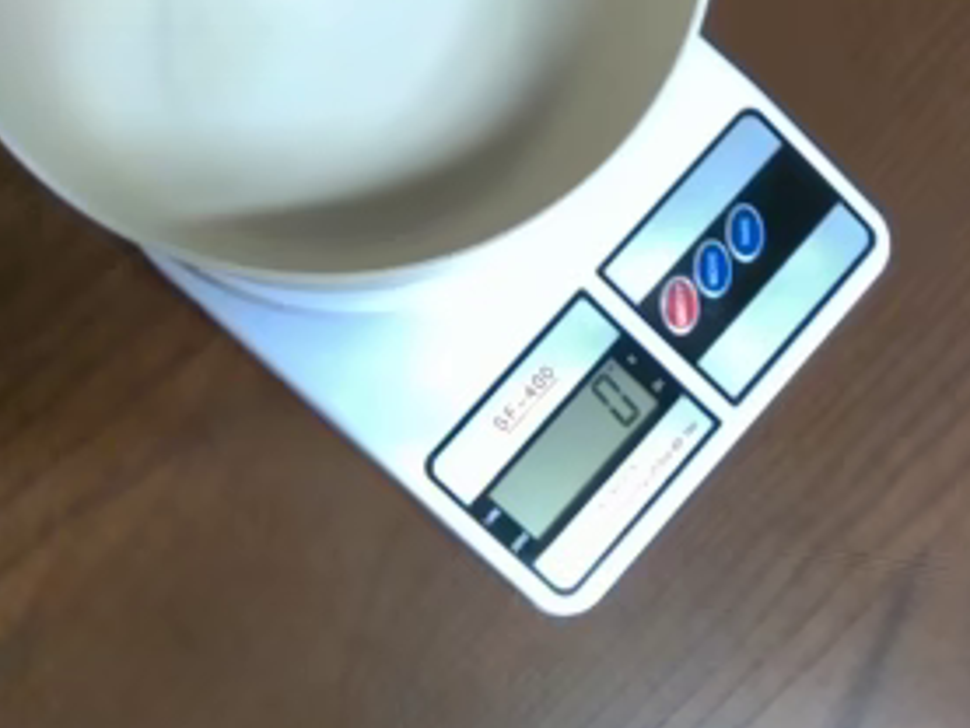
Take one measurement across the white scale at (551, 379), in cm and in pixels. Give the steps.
Real size ≈ 15.2 cm
Edges: (362, 446), (716, 49)
Apparent size = sqrt((716 - 362)^2 + (446 - 49)^2) = 532 px
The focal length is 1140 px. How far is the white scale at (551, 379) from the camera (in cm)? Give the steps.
Depth = focal length * real size / apparent size = 1140 * 15.2 / 532 = 32.6 cm
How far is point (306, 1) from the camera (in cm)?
29.5
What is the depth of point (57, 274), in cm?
32.5
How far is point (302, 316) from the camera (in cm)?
30.6
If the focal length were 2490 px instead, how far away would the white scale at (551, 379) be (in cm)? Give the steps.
Depth = focal length * real size / apparent size = 2490 * 15.2 / 532 = 71.1 cm
